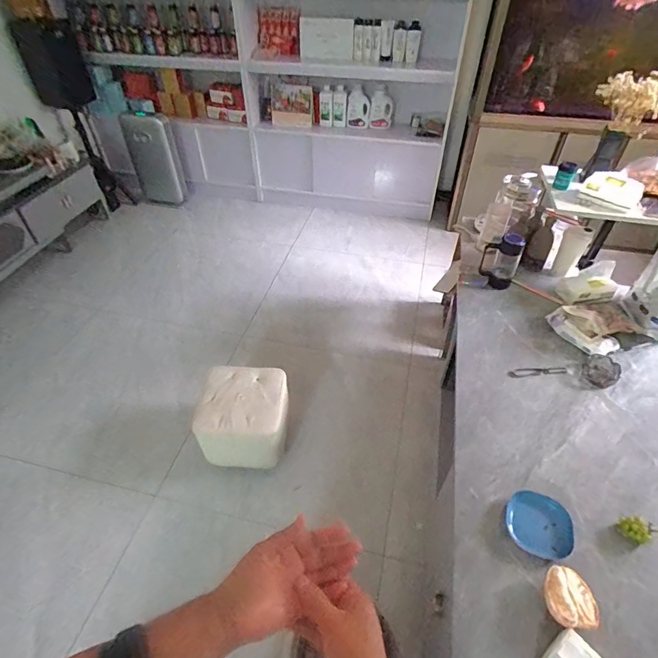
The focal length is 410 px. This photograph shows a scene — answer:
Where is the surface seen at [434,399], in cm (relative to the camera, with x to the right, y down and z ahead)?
(38.6, 25.8, 148.8)

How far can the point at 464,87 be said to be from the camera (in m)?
2.310

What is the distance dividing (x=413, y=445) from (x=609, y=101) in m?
1.258

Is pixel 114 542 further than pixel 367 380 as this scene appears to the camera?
No

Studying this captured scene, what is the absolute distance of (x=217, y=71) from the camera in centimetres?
238.5

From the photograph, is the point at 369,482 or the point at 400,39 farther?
the point at 400,39

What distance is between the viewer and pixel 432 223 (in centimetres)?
258.6

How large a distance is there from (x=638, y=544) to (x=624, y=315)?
73.5cm

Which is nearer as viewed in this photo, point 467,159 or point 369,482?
point 369,482

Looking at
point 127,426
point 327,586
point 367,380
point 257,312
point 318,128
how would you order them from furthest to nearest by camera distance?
1. point 318,128
2. point 257,312
3. point 367,380
4. point 127,426
5. point 327,586

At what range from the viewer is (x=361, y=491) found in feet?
4.779

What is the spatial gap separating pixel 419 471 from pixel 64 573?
1.144m

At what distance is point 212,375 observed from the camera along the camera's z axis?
1.400m

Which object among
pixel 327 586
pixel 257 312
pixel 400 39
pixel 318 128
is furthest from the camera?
pixel 318 128

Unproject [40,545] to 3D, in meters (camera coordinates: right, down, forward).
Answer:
(-0.879, 0.660, 1.244)

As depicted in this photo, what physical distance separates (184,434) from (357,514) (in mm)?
695

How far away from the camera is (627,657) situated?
2.315 ft

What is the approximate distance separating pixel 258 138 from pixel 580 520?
2572mm

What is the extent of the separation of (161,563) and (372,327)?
1.250m

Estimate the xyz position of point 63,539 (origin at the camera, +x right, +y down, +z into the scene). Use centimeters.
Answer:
(-82.0, 64.9, 126.1)

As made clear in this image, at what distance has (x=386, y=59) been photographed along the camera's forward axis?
2283mm

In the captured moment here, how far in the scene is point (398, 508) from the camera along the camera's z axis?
1382mm

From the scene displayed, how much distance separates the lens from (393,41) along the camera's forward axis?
87.21 inches
